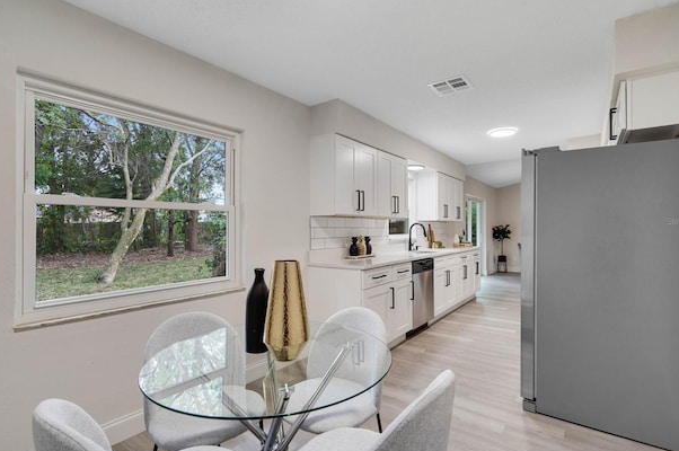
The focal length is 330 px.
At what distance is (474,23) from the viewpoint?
2056 mm

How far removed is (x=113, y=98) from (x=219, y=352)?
1.73 m

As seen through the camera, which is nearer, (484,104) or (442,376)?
(442,376)

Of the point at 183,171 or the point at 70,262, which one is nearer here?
the point at 70,262

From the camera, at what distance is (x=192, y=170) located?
2.62 metres

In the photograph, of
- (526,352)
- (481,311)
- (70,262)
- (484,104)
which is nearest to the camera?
(70,262)

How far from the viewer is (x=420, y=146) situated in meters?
4.93

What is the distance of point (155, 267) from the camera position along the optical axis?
2382mm

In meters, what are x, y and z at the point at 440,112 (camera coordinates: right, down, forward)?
(1.13, -1.27, 3.67)

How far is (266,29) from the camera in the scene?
7.06 feet

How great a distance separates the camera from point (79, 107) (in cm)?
204

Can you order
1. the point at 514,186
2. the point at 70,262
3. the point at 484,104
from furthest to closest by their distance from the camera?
1. the point at 514,186
2. the point at 484,104
3. the point at 70,262

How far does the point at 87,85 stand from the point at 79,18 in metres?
0.37

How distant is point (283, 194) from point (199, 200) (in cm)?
81

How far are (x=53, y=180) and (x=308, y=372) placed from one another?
181cm

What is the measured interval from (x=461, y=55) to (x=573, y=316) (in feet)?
6.58

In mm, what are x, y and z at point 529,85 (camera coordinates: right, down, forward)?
(1724, -1273, 2948)

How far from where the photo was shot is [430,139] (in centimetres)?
481

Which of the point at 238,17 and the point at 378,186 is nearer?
the point at 238,17

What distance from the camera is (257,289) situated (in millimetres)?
1552

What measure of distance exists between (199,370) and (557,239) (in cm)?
230

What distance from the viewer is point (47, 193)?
1900mm

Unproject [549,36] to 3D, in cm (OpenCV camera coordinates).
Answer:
(142, -128, 219)
